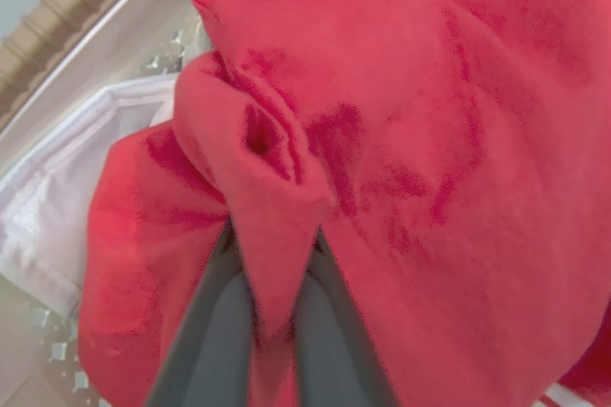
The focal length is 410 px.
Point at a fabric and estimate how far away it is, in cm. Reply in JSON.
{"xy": [31, 222], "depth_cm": 12.3}
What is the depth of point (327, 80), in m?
0.105
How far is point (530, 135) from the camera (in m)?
0.112
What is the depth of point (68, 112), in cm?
12.6
